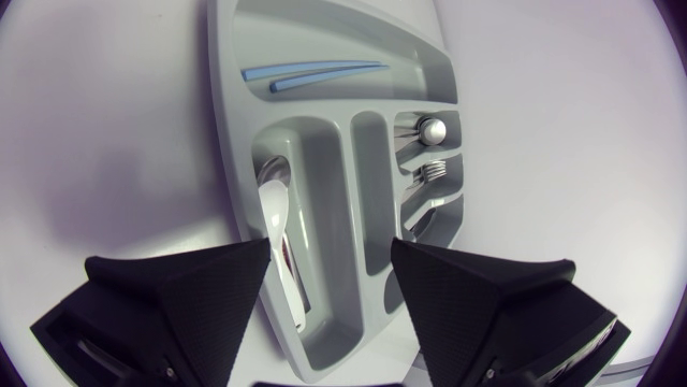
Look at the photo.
Tell me if point <203, 89> is beyond 5.1 cm from the camera.
A: Yes
B: No
A
Tell me if point <447, 52> is beyond 59 cm from the camera.
A: Yes
B: No
B
Tell me if point <185, 134> is beyond 20 cm from the camera.
A: No
B: Yes
A
Tell me if point <539, 186> is beyond 110 cm from the camera.
A: Yes
B: No
B
Tell me if point <421, 278> is beyond 13 cm from the camera.
A: No
B: Yes
A
Tell me if point <289, 323> is beyond 30 cm from the camera.
A: Yes
B: No
B
How far back from the lens is point <160, 310>?
A: 3.7 cm
B: 6.3 cm
A
